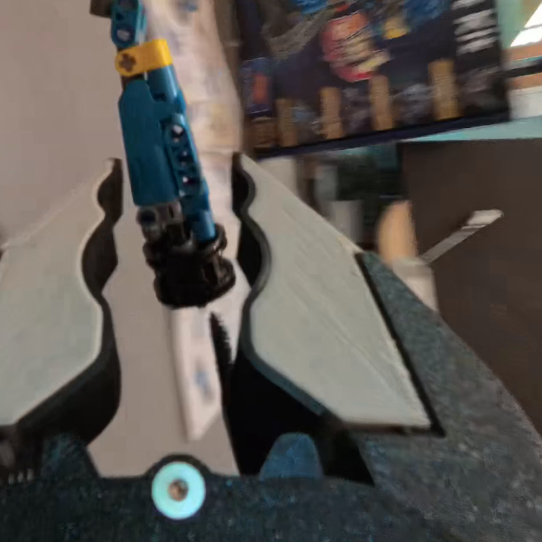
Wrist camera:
### Can you tell how far the spot at pixel [480, 15] is from the camera? Reply in plain English.
The camera depth at the spot at pixel [480, 15] is 35.9 centimeters.

### between the spot at pixel [8, 108] and the spot at pixel [28, 293] which is further from camera
Reply in plain English.
Of the spot at pixel [8, 108] and the spot at pixel [28, 293], the more distant from the viewpoint is the spot at pixel [8, 108].

### Checking: how far is the spot at pixel [271, 55] from the spot at pixel [8, 108]? Reply in plain English.
In the real scene, the spot at pixel [271, 55] and the spot at pixel [8, 108] are separated by 32.5 centimeters, point to point.

